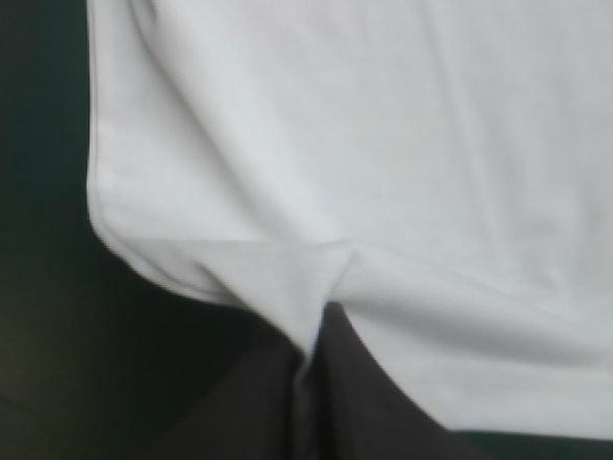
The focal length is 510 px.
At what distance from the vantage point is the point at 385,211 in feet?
0.55

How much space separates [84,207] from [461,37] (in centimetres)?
14.7

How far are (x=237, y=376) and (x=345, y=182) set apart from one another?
0.09 metres

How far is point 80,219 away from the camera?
0.18 meters

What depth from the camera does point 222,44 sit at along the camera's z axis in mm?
155

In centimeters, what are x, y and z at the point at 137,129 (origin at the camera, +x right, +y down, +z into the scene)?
(-5.2, -3.1, 15.7)

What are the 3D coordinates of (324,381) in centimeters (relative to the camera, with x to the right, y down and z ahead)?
(0.3, 2.7, 9.2)

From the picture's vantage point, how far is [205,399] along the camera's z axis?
0.08m

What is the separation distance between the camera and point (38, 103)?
0.18 meters

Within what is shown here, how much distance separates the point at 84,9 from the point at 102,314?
11.1 cm

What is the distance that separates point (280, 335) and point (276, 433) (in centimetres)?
2.9

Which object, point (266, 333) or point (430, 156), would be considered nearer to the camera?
point (266, 333)

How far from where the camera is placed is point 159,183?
0.16 metres

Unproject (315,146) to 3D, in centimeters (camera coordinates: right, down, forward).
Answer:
(0.3, -2.7, 16.3)

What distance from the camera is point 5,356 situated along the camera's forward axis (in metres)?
0.18

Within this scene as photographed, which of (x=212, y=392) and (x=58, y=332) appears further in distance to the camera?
(x=58, y=332)

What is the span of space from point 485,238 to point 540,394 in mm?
54

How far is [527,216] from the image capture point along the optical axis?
0.585 feet

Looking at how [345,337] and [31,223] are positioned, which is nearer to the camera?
[345,337]

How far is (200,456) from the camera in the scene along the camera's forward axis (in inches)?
2.49

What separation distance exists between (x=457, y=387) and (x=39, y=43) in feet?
0.62
